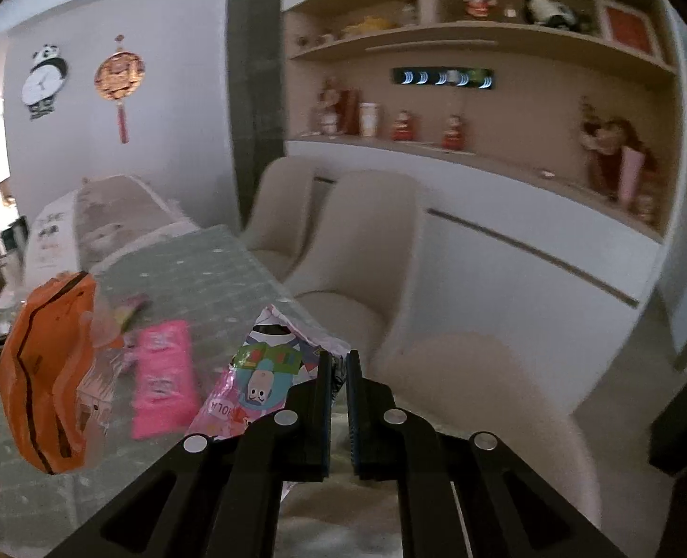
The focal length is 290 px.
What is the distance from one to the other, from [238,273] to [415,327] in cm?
82.1

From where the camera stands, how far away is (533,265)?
28.42 inches

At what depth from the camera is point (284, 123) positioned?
1.384 metres

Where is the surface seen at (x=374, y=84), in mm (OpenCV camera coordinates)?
(154, -948, 1192)

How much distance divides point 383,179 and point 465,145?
0.436 metres

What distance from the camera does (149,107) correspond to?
1.425m

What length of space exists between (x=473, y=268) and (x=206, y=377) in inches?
32.77

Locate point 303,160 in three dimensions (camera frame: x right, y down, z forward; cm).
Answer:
(-16.5, -49.6, 114.6)

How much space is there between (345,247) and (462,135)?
0.637 meters

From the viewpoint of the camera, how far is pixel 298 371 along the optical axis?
0.431 feet

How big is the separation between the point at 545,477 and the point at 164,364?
1.407 feet

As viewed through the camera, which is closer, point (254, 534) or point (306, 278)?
point (254, 534)

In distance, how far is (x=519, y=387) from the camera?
21.5 centimetres

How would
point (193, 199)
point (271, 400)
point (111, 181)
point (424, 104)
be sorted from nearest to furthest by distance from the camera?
point (271, 400)
point (111, 181)
point (424, 104)
point (193, 199)

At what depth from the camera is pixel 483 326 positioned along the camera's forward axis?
928 mm

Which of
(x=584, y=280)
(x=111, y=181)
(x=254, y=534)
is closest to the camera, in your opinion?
(x=254, y=534)

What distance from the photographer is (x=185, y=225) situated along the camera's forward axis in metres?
0.817

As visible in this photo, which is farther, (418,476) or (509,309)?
(509,309)

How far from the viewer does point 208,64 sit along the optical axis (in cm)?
154.1

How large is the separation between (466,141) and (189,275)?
1.065m

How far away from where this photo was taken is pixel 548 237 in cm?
66.0

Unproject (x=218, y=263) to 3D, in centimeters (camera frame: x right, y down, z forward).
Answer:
(-28.0, -3.6, 61.4)
